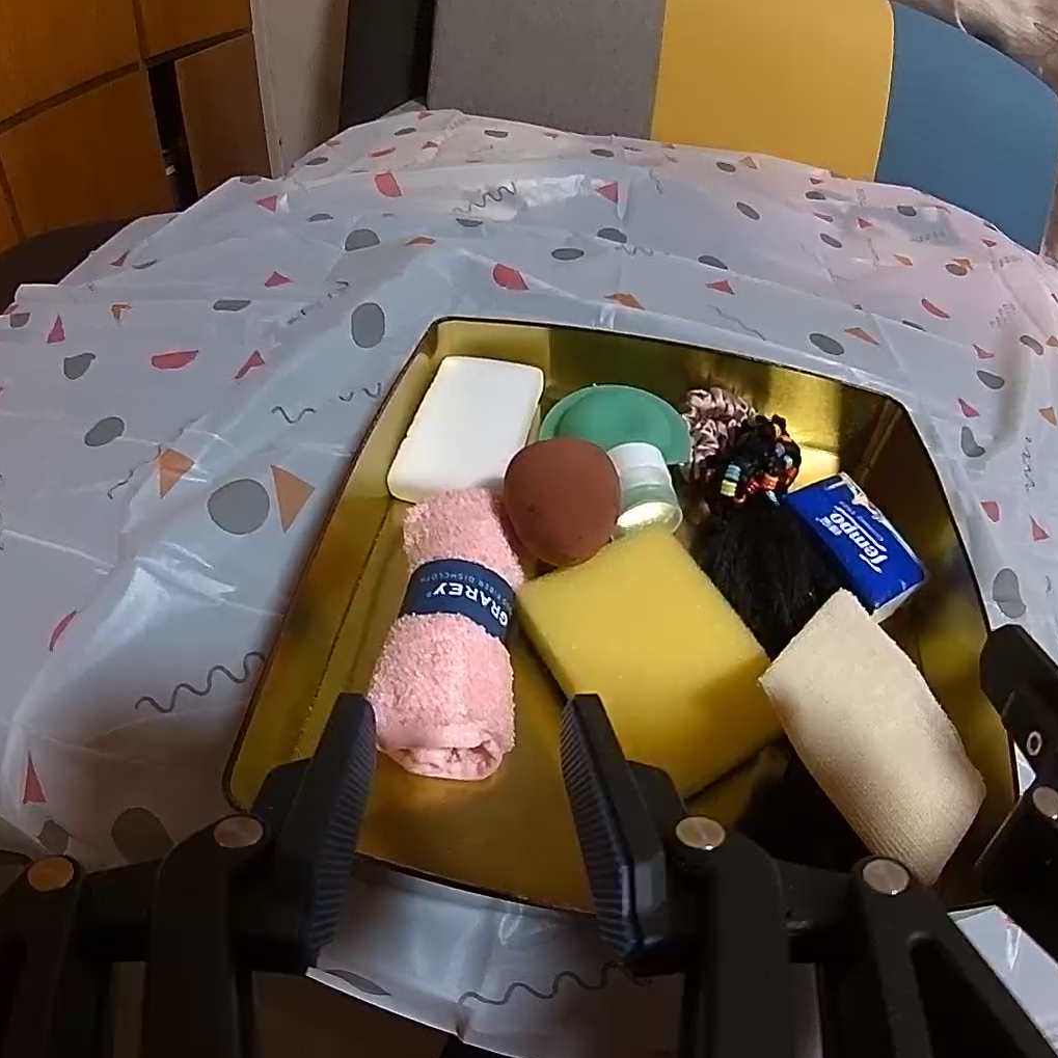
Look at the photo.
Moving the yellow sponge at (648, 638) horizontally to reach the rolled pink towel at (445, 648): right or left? left
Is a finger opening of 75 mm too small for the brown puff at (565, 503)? No.
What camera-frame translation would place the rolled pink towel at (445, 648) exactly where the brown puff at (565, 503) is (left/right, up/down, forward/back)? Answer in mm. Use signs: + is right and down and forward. 46, -52, 32
